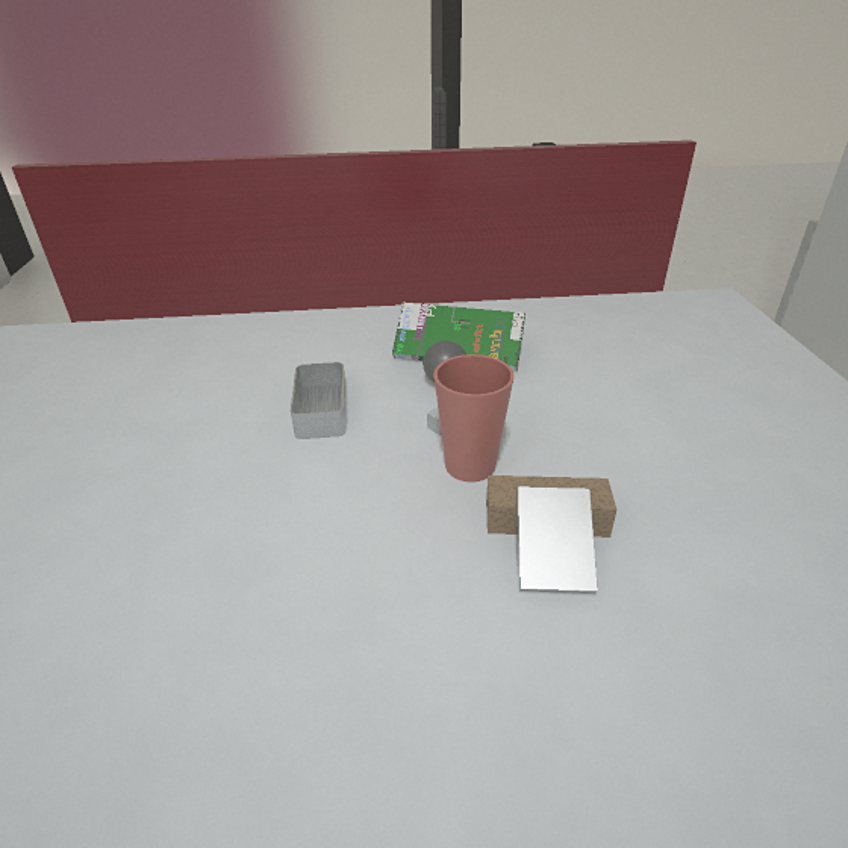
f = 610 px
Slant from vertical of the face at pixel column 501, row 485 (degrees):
90 degrees
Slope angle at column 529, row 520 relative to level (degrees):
28 degrees
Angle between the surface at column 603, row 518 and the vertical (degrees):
0 degrees
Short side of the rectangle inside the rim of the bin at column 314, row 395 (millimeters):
52 mm
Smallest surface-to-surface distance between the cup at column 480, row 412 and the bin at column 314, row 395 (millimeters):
114 mm
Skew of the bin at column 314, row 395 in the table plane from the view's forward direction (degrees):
5 degrees
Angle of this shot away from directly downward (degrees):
54 degrees
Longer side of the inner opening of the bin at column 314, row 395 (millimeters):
101 mm
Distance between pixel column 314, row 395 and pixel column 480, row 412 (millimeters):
258 mm
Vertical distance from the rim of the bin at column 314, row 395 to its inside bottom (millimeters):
30 mm
